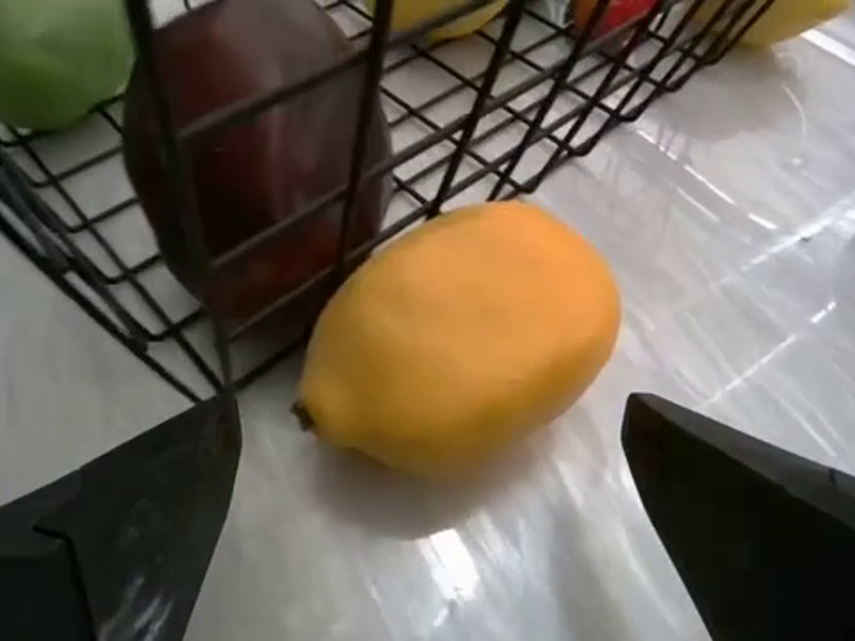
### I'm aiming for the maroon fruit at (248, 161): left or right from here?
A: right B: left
B

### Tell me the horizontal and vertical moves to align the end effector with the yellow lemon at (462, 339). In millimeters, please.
Right: 6 millimeters, up: 13 millimeters

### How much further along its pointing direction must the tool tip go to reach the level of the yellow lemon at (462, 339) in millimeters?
9 millimeters

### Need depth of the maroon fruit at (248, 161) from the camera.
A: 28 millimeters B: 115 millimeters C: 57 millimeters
B

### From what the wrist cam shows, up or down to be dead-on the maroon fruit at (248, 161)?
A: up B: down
A

